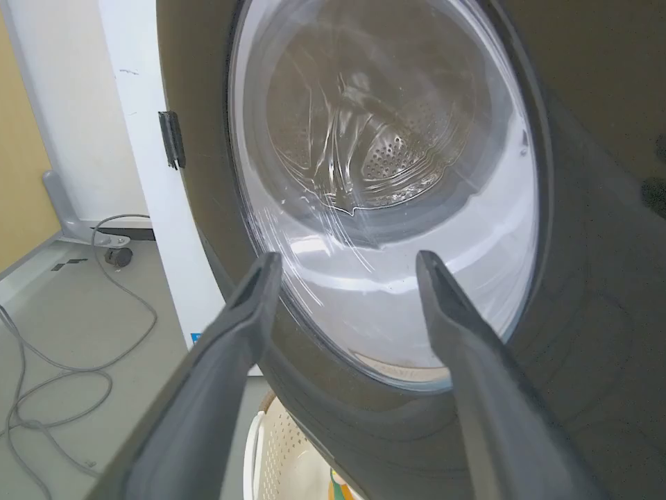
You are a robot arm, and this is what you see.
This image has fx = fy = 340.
* **point 55,65 z-depth (millimetres):** 816
* **point 291,474 depth (from camera) (millimetres):** 515
* **point 104,225–point 91,375 distance (millimetres):** 528
* **point 83,168 ↔ point 55,65 distance (millimetres):** 264
* **farther from lens, point 91,375 or point 104,225:** point 104,225
* **point 24,140 z distance from camera (millimetres):** 844
* **point 100,117 depth from viewpoint (millimetres):** 885
